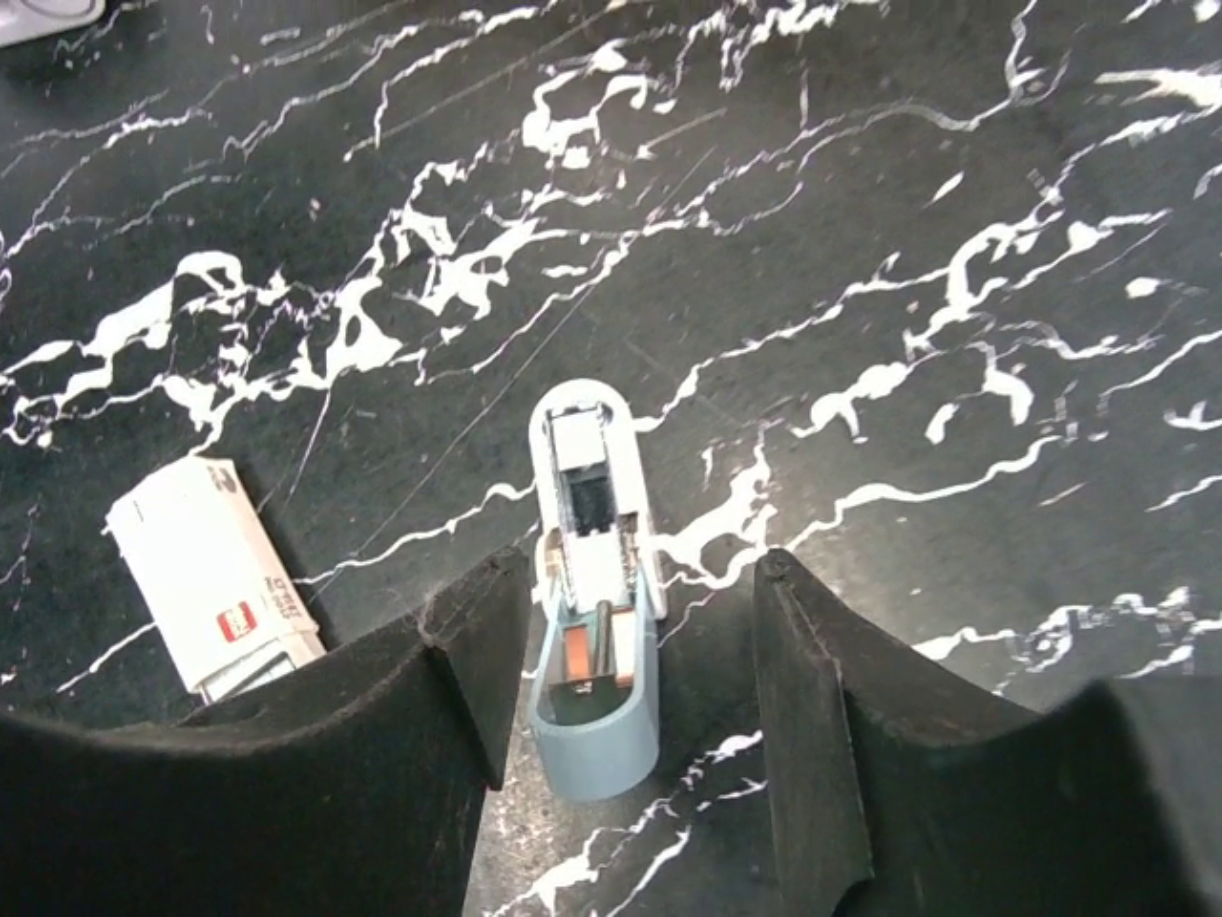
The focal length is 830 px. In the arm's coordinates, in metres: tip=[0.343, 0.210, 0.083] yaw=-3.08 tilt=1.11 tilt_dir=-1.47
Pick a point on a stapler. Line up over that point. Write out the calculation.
Stapler: at (592, 574)
Spot straight below the gripper: (662, 593)
Error right in the picture ≈ -0.016 m
Error up in the picture ≈ 0.004 m
Picture right, in the arm's axes = (cos(yaw), sin(yaw)) = (cos(-3.08), sin(-3.08)) = (-0.998, -0.062)
Picture up, in the arm's axes = (-sin(yaw), cos(yaw)) = (0.062, -0.998)
Move = error right · picture right + error up · picture up = -0.016 · (-0.998, -0.062) + 0.004 · (0.062, -0.998) = (0.016, -0.003) m
Target = tip + move = (0.343, 0.210) + (0.016, -0.003) = (0.359, 0.207) m
Length of the move = √(0.016² + (-0.003)²) = 0.016 m
Lined up already (within 0.02 m)? 0.016 < 0.02, so yes
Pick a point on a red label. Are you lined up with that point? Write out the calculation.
Red label: at (237, 621)
Spot straight below the gripper: (662, 593)
Error right in the picture ≈ -0.105 m
Error up in the picture ≈ -0.007 m
Picture right, in the arm's axes = (cos(yaw), sin(yaw)) = (cos(-3.08), sin(-3.08)) = (-0.998, -0.062)
Picture up, in the arm's axes = (-sin(yaw), cos(yaw)) = (0.062, -0.998)
Move = error right · picture right + error up · picture up = -0.105 · (-0.998, -0.062) + (-0.007) · (0.062, -0.998) = (0.104, 0.013) m
Target = tip + move = (0.343, 0.210) + (0.104, 0.013) = (0.447, 0.223) m
Length of the move = √(0.104² + 0.013²) = 0.105 m
Lined up (within 0.02 m)? 0.105 ≥ 0.02, so no
